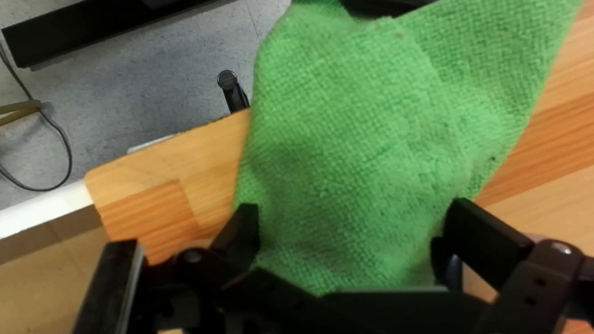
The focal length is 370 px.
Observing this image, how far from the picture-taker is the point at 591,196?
0.544ft

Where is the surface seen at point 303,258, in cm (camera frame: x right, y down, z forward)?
(0.3, 3.5, 14.1)

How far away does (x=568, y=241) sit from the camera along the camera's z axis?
16.8cm

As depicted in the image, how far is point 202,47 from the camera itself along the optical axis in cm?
73.8

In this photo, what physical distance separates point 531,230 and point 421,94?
3.37 inches

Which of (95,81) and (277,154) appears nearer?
(277,154)

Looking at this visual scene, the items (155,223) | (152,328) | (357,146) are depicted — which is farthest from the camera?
(155,223)

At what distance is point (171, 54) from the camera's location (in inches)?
28.90

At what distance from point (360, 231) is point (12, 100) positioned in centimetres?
83.5

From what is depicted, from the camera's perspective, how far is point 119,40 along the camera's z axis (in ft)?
2.320

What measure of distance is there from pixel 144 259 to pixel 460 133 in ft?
0.389

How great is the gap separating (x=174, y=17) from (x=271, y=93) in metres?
0.665

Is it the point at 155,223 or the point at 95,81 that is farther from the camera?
the point at 95,81

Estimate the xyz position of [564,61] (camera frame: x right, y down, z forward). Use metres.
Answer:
(0.112, -0.044, 0.156)

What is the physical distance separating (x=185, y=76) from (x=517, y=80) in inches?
27.57

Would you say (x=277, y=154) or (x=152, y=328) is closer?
(x=152, y=328)

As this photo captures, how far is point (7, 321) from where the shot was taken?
0.803 ft

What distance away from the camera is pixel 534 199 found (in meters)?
0.164

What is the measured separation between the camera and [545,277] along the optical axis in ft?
0.304

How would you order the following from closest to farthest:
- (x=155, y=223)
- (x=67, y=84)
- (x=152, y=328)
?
(x=152, y=328) → (x=155, y=223) → (x=67, y=84)

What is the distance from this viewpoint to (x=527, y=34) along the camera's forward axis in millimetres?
136

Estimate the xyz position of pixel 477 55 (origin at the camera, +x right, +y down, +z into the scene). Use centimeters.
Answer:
(6.8, -4.2, 14.0)

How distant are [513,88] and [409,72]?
41 mm
